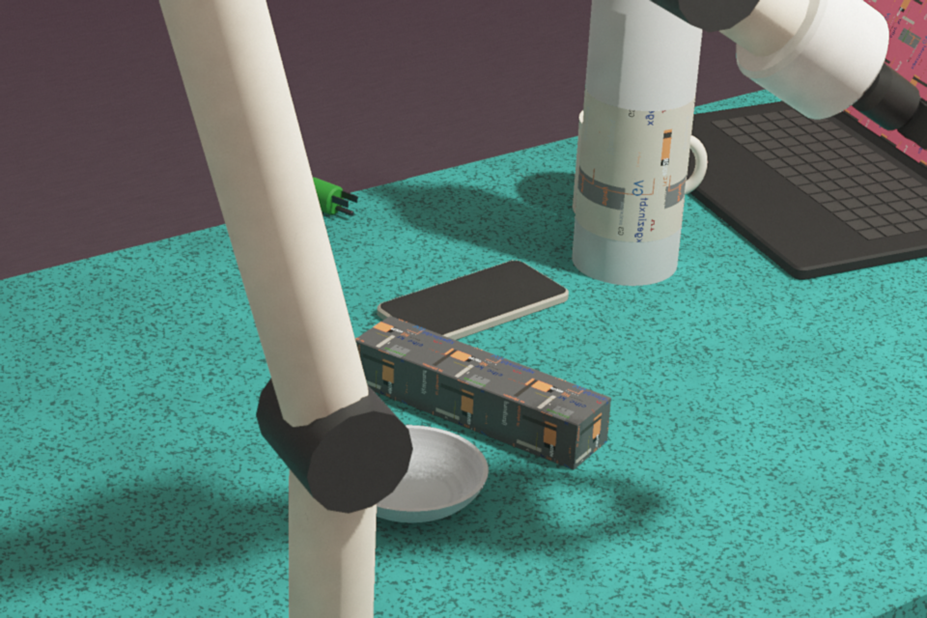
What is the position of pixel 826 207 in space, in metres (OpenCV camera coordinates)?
(0.318, -0.089, 1.784)

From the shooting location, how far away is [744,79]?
3993 mm

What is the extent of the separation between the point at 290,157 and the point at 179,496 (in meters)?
0.45

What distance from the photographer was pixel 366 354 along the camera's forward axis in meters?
1.49

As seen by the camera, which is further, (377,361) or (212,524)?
(377,361)

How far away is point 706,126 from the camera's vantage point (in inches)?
76.04

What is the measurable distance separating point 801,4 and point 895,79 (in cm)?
7.1

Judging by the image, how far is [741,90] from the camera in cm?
394.4

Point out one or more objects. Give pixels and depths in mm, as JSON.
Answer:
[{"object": "box", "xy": [485, 392], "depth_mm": 1439}, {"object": "laptop", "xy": [823, 172], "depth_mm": 1848}]

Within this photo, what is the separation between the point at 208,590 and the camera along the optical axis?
128.2cm

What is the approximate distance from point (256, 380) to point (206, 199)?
1947 millimetres

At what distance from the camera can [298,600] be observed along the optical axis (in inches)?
44.99

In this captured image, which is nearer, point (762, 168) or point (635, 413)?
point (635, 413)

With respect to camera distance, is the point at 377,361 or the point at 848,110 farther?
the point at 848,110

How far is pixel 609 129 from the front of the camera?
160.8 centimetres

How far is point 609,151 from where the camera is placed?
1.62 meters

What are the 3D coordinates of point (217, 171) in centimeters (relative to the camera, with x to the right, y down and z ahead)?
(-12.0, -6.7, 99.0)

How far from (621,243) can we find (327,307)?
0.64 metres
